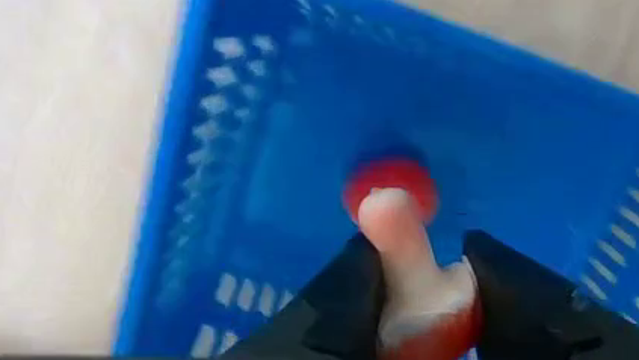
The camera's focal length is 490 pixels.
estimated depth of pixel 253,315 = 6.3 inches.
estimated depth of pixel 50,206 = 6.9 inches.
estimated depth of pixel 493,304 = 3.2 inches.
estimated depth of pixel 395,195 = 3.9 inches.
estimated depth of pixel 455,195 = 6.6 inches.
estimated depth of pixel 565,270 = 6.8 inches.
